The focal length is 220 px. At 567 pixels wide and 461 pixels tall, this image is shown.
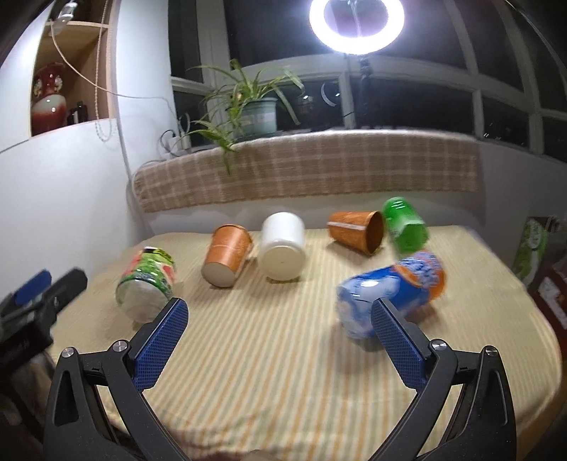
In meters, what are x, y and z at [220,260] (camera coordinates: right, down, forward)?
(-0.081, 0.034, 0.292)

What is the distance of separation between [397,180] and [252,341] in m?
0.41

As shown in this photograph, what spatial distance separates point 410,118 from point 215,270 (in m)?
1.27

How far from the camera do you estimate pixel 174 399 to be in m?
0.15

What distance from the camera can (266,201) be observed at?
0.50 metres

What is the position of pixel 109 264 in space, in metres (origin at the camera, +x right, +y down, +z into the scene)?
(-0.481, 0.080, 0.479)

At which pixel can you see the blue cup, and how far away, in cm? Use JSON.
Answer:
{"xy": [393, 287], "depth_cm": 18.1}

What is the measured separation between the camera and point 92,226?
42.5 cm

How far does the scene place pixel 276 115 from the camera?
568mm

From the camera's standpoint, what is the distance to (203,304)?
287 mm

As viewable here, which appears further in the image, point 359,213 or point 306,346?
point 359,213

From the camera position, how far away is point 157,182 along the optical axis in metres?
0.53

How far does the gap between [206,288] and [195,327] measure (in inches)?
3.18

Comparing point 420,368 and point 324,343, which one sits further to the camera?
point 324,343

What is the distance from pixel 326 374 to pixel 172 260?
0.901ft

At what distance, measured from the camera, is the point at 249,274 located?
33.9cm

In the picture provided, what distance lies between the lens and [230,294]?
30.1 cm

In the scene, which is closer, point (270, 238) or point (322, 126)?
point (270, 238)
